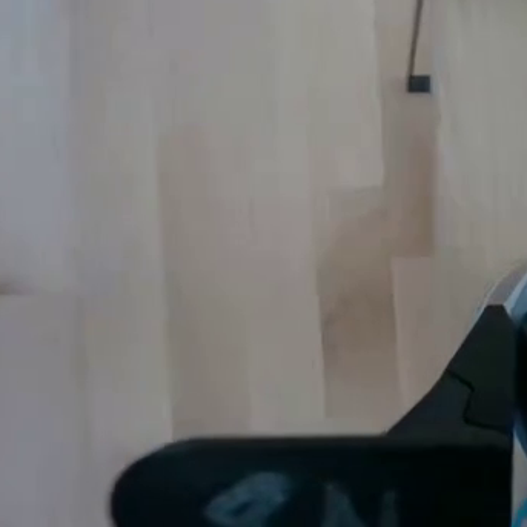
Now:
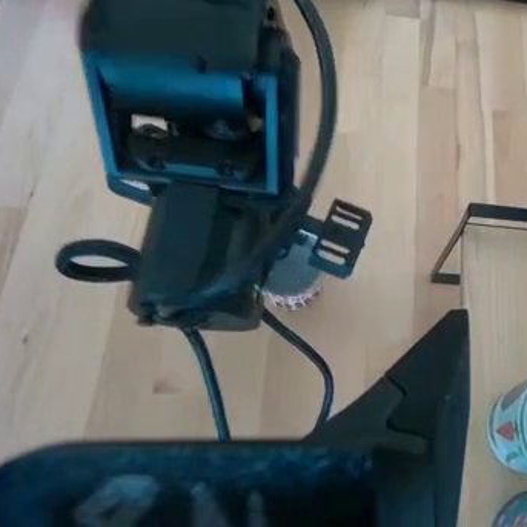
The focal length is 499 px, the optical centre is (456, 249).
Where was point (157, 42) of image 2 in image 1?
moved
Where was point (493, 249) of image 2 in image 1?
[495, 0]
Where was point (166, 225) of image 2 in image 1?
moved
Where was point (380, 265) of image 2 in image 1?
[320, 69]
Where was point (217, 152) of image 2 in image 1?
moved
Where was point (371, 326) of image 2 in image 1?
[316, 171]
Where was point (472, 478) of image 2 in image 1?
hidden
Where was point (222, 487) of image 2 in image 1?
on the gripper
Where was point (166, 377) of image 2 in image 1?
[12, 273]
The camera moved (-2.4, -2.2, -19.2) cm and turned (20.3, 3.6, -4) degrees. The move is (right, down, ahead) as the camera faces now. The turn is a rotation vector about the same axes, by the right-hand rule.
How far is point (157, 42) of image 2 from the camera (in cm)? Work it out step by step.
Same point in image 1: it moved, so can't triangulate
Estimated depth ≈ 19.5 cm
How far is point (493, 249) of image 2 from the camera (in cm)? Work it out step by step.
Same point in image 1: (495, 0)
Lens distortion: small
With the camera's turn undone = (495, 0) rotated by (-20.3, -3.6, 4) degrees = (471, 197)
Shift in y = 197 − 249 = -52 px
Pixels from centre = 197 − 249 = -52 px
Depth = (focal length × move down − pixels from centre × move ahead) / shift = (499 × (-2.2) − (-52) × (-19.2)) / (-52) = (-1097.8 − 998.4) / (-52) = -2096.2 / (-52) = 40.3 cm
